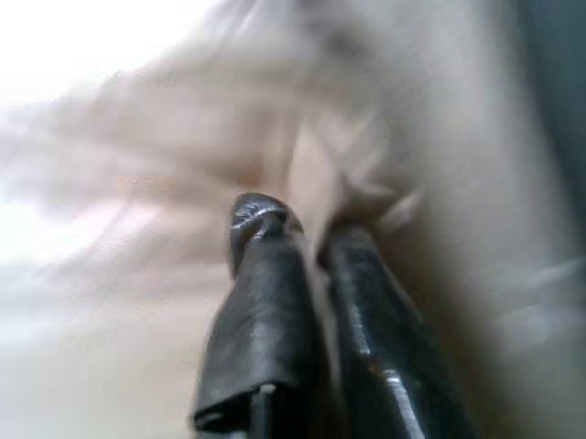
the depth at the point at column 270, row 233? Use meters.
Looks like 0.075 meters.
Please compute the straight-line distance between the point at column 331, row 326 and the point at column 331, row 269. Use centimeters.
My estimate is 1.5 centimeters.
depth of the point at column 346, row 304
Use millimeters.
Around 61 millimeters.
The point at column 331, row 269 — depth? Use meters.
That's 0.072 meters.
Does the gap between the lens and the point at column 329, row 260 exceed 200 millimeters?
No.
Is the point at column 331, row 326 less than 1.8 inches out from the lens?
No.
